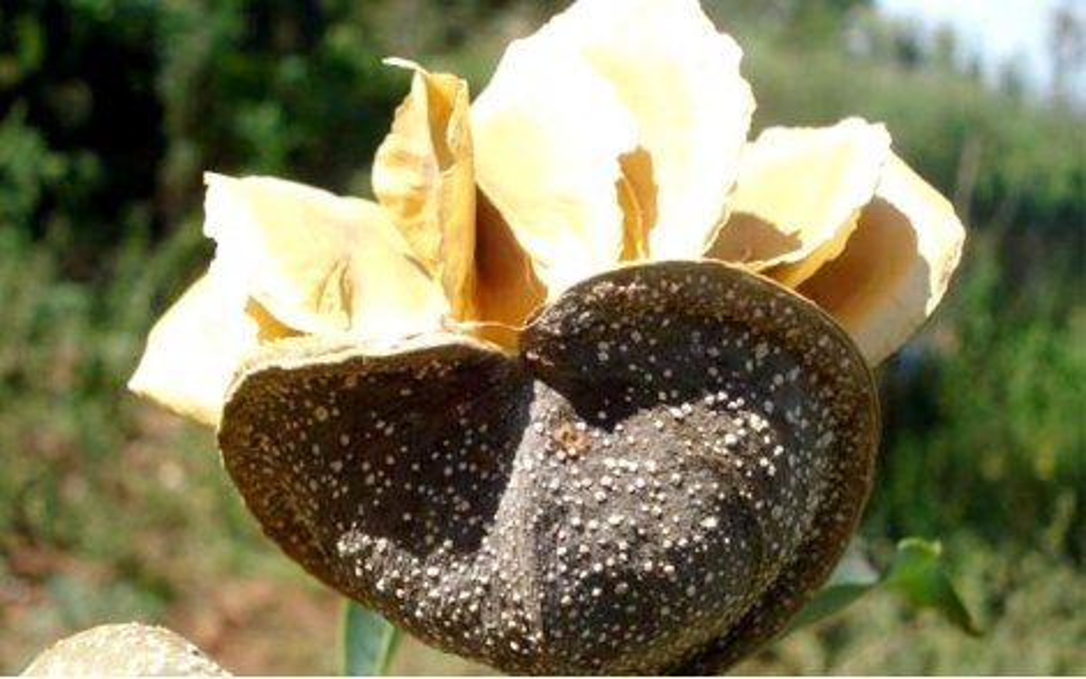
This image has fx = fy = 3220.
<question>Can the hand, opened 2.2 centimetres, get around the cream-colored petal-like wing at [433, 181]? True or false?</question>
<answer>True.</answer>
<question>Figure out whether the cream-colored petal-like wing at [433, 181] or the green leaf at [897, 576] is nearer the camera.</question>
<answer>The cream-colored petal-like wing.</answer>
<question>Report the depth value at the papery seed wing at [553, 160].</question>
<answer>Approximately 29.6 centimetres.</answer>
